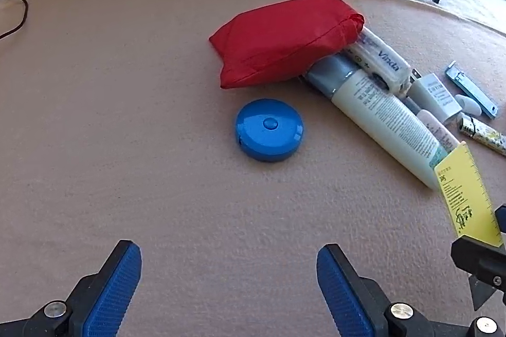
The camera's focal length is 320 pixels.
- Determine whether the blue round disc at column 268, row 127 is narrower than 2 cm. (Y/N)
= N
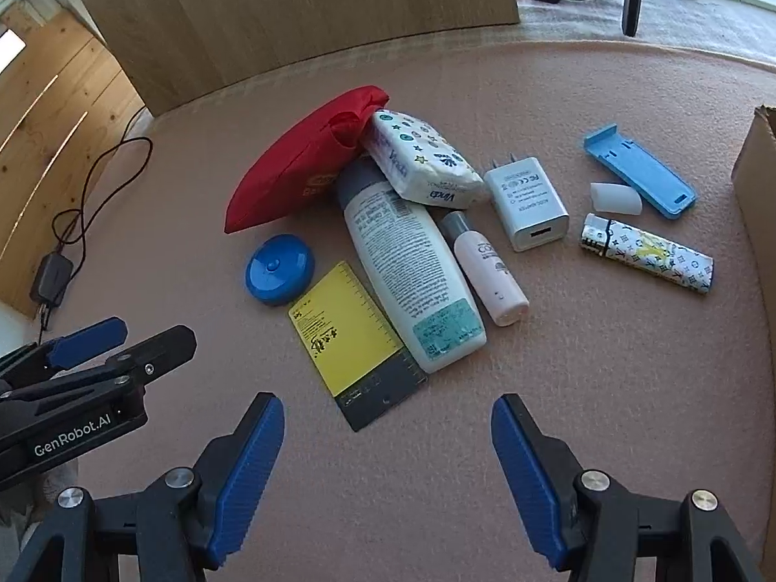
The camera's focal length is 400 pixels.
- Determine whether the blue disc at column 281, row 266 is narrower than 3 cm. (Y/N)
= N
